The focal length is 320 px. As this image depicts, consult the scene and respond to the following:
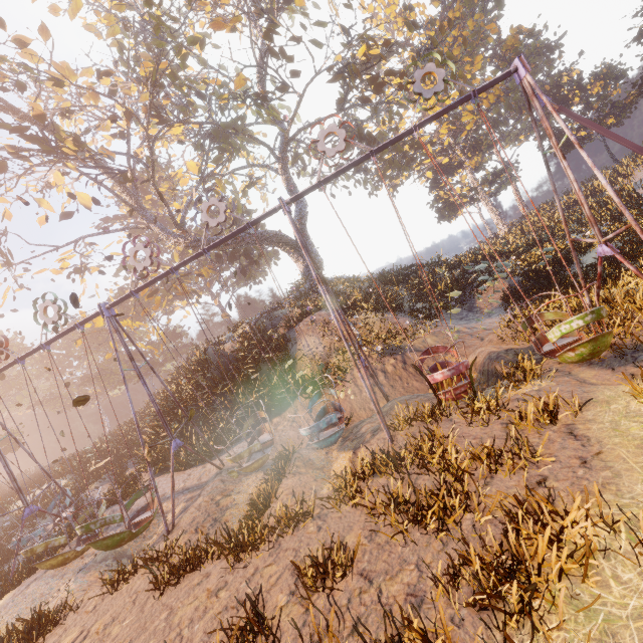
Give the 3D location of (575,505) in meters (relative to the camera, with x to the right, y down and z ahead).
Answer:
(2.54, 1.85, 3.22)

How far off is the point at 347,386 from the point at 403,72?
19594 mm

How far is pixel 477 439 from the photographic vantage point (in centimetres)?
558

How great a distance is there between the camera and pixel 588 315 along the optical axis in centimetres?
568

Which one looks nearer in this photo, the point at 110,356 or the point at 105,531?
the point at 105,531

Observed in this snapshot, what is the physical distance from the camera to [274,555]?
17.2 feet

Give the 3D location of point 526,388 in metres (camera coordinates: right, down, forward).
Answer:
(4.14, 1.35, 6.48)

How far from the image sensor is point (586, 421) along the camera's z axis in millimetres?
4797

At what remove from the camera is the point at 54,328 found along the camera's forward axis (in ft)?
31.1

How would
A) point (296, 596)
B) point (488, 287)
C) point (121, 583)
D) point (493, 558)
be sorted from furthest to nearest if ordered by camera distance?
point (488, 287) > point (121, 583) > point (296, 596) > point (493, 558)

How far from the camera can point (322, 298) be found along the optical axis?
18.9m

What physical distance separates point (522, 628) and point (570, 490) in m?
1.46

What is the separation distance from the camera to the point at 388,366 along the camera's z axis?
39.7 ft

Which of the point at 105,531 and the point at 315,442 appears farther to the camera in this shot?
the point at 105,531

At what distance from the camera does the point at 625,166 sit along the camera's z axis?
3091cm

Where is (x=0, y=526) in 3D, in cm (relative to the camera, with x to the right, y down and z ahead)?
(-1676, 1072, 1678)

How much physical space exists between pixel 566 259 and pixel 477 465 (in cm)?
1472

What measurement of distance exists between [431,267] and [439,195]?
1072 inches

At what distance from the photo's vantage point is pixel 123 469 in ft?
62.0

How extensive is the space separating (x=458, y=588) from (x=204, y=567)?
473 cm

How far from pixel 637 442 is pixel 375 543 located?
3581 mm

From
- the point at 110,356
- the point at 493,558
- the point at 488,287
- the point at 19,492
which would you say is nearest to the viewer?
the point at 493,558

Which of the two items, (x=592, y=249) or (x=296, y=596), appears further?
(x=592, y=249)
